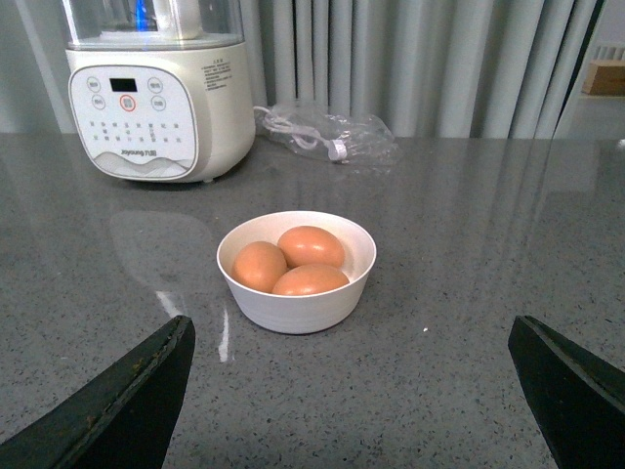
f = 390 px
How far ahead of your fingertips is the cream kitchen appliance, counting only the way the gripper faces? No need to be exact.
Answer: Roughly 37 centimeters.
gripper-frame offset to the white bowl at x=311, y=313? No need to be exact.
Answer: Left: 1 centimeter, down: 10 centimeters, forward: 12 centimeters.
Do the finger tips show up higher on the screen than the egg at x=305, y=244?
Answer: No.
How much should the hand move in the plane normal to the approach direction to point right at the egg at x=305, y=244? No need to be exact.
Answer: It's 2 centimeters left and 9 centimeters down.
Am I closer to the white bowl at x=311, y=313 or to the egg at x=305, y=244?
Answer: The white bowl.
